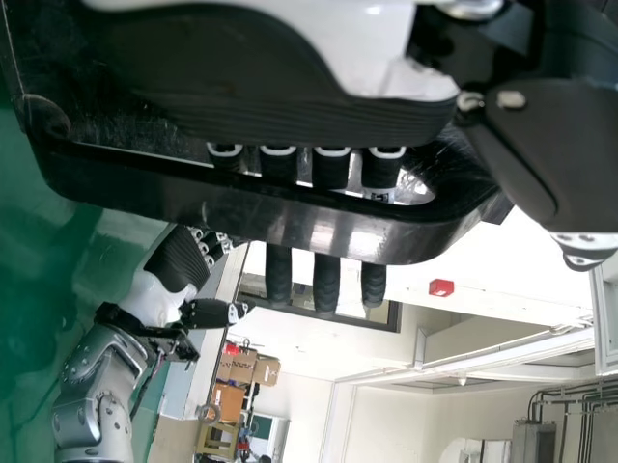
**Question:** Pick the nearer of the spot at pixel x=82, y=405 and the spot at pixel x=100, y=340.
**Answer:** The spot at pixel x=82, y=405.

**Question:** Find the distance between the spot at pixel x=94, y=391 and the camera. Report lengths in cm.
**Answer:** 22.4 cm.

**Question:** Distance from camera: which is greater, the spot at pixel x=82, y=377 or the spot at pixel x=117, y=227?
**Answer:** The spot at pixel x=117, y=227.

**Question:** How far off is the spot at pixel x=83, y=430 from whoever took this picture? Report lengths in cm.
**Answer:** 20.1 cm.

